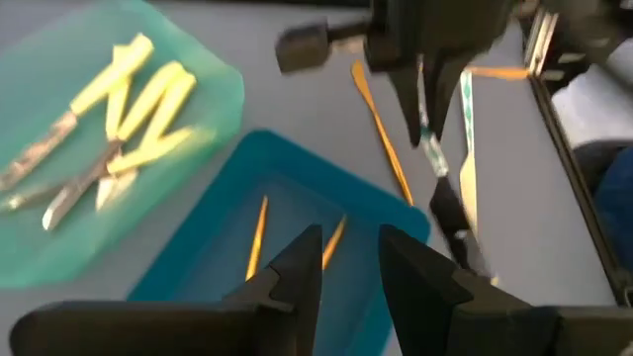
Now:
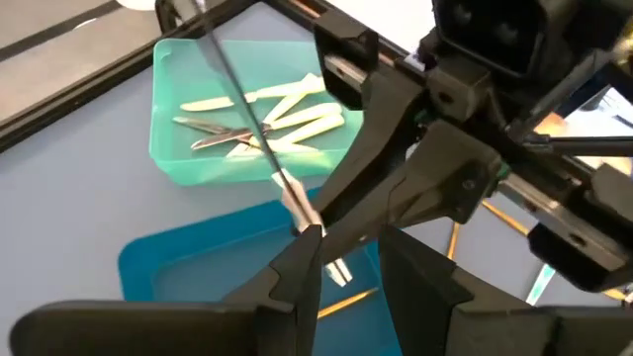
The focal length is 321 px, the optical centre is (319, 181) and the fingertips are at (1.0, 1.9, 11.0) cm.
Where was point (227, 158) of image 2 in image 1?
[100, 208]
